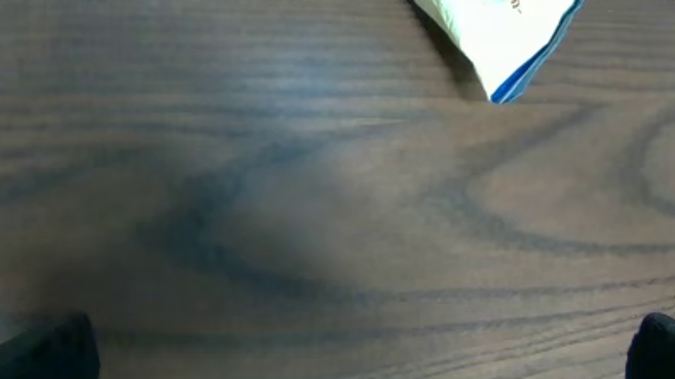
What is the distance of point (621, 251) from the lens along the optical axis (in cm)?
24.4

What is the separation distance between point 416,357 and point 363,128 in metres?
0.09

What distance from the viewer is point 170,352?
189mm

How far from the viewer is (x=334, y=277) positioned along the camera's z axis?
21.0 cm

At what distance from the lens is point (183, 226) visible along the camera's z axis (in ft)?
0.66

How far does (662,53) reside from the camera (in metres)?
0.29

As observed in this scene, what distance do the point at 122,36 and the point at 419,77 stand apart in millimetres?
127

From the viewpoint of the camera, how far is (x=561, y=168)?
0.25m

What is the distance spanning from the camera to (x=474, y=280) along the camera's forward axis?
0.22 m

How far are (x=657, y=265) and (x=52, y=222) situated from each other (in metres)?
0.25

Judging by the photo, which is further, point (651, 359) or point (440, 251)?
point (440, 251)

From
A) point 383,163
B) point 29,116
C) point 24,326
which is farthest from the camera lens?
point 383,163

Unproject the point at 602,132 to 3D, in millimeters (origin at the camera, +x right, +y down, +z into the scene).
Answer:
(130, -28, 265)

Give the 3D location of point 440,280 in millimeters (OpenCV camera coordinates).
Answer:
(40, 35, 219)

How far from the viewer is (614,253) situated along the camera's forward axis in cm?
24.3

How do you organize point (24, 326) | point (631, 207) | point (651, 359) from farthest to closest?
1. point (631, 207)
2. point (24, 326)
3. point (651, 359)

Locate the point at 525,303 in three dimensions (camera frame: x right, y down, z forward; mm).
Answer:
(76, 46, 225)

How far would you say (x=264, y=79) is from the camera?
22.9cm

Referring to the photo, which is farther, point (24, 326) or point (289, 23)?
point (289, 23)

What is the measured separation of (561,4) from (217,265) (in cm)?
17.2

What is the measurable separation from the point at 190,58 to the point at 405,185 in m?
0.10

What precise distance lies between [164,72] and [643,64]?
0.799 ft

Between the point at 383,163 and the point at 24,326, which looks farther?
the point at 383,163
